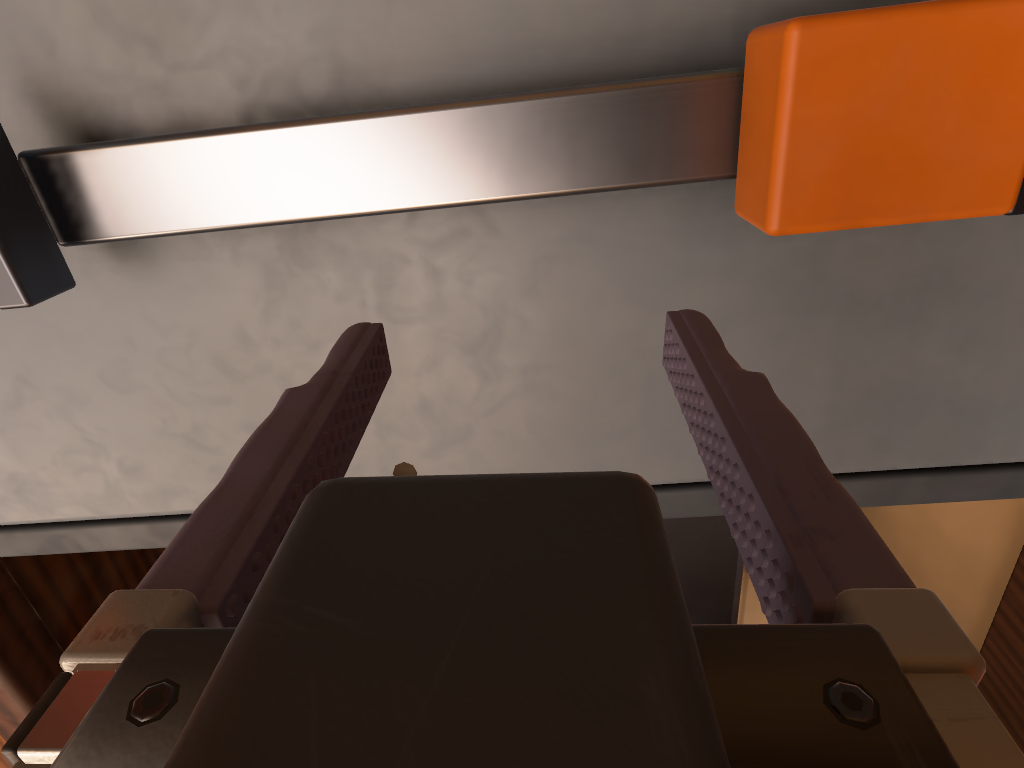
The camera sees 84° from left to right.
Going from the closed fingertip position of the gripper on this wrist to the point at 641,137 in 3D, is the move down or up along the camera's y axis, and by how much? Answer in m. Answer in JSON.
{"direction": "up", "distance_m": 0.108}

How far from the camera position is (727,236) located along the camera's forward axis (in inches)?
12.93

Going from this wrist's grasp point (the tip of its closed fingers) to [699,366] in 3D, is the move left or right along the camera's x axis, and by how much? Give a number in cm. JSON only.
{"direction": "right", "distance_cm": 4.0}

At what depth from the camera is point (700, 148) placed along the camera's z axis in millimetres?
281

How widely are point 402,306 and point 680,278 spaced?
0.169m

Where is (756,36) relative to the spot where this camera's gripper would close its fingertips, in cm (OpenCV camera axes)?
(9.8, -13.2, 6.9)

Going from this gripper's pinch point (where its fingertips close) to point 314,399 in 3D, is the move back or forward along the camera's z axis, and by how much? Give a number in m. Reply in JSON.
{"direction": "back", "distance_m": 0.040}

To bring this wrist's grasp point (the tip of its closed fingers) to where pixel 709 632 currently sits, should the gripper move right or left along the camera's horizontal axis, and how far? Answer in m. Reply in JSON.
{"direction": "right", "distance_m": 0.017}

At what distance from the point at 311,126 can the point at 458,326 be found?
136mm

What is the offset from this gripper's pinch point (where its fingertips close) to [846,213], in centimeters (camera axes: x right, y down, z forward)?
(13.4, -5.8, 6.8)

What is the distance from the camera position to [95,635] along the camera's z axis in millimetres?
73

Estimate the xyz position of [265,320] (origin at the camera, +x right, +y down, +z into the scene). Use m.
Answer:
(-0.156, -0.040, 0.362)

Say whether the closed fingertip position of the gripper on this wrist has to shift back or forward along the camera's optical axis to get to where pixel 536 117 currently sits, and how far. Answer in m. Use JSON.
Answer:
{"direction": "forward", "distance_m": 0.109}

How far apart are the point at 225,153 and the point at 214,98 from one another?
0.039 metres

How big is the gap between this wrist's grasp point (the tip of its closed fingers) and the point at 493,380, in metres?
0.209

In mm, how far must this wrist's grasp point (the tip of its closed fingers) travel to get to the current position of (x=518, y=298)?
186

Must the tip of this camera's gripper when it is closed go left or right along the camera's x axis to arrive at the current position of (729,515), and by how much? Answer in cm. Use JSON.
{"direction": "right", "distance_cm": 3.8}

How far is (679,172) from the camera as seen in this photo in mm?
287

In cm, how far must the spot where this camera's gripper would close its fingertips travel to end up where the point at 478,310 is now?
19.0

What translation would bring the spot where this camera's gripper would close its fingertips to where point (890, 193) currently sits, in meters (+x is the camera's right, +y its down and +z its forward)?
(0.149, -0.065, 0.064)
